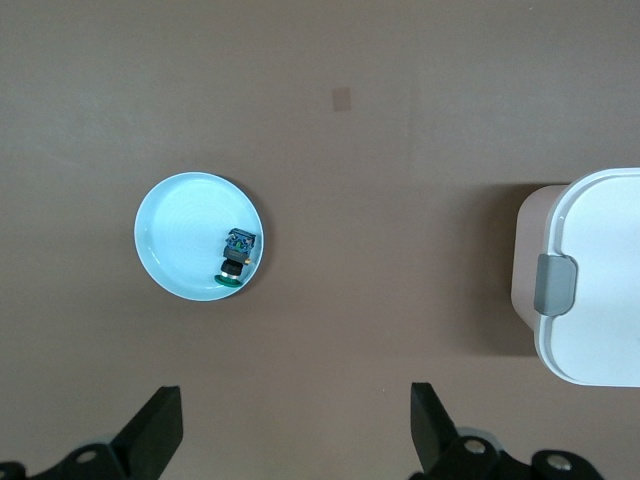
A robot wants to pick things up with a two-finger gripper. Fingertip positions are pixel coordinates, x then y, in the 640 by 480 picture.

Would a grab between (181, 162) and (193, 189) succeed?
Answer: Yes

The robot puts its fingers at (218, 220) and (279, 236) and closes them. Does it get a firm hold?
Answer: Yes

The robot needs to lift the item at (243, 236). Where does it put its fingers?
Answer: [[224, 230], [271, 236]]

